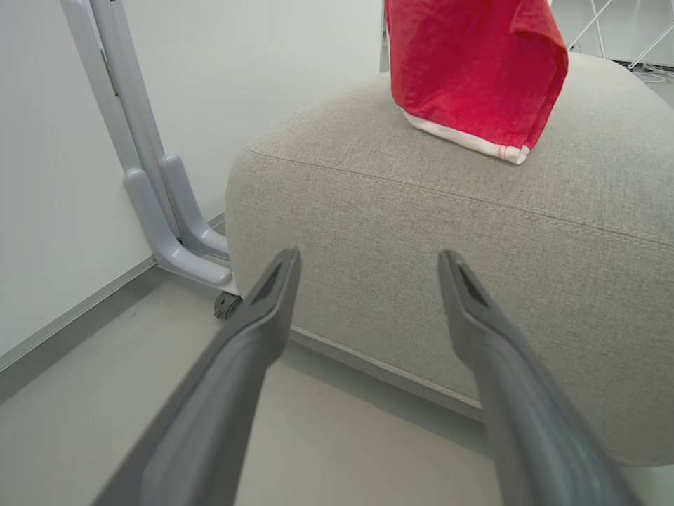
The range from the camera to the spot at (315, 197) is thirty-two centimetres.
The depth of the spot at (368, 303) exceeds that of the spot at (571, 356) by eight centimetres.
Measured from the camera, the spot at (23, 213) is forty-two centimetres away.
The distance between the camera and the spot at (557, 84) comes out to twenty-five centimetres.
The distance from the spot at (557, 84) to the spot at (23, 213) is fifty-eight centimetres.
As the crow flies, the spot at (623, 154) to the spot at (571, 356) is seventeen centimetres.
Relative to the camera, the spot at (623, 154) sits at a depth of twenty-six centimetres.
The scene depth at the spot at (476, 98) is twenty-eight centimetres.
